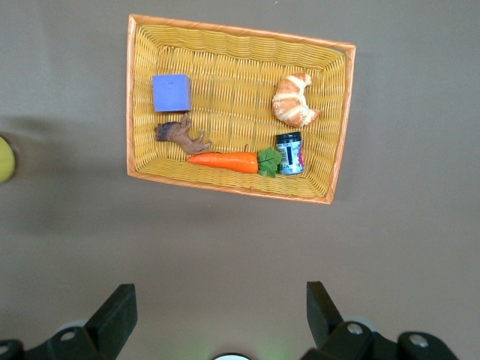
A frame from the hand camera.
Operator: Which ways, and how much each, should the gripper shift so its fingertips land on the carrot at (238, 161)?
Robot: Right by 9mm; up by 51mm; forward by 402mm
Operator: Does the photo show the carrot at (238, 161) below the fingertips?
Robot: No
